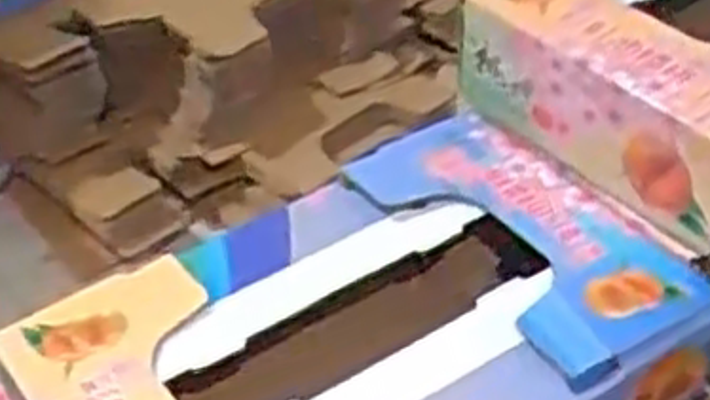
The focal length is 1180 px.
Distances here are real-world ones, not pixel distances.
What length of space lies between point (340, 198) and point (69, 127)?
0.599m

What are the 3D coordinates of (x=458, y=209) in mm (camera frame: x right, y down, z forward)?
(71, 6, 816)

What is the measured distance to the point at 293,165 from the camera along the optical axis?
1371 mm

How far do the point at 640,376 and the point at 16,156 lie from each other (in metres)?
0.847

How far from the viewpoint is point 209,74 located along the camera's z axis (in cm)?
127.9

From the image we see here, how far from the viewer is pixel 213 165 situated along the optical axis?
1.337m

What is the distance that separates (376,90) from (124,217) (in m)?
0.332

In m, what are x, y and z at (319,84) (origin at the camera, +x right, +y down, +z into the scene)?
(-0.041, -0.135, 1.368)

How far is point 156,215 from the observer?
132.0cm

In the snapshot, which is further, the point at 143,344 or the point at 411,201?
the point at 411,201

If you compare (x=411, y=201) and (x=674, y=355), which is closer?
(x=674, y=355)

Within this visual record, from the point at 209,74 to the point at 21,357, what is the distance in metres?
0.609

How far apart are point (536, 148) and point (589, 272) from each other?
0.409 ft

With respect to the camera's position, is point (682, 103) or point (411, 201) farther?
point (411, 201)

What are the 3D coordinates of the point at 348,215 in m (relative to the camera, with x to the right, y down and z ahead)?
(-0.005, 0.010, 0.812)

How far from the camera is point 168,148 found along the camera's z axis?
131.3cm

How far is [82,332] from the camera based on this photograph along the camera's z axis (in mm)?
734

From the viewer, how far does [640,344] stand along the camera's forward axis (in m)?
0.721

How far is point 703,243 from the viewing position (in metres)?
0.753

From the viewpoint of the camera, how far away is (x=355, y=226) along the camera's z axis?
810 millimetres

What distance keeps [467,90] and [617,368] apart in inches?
10.66
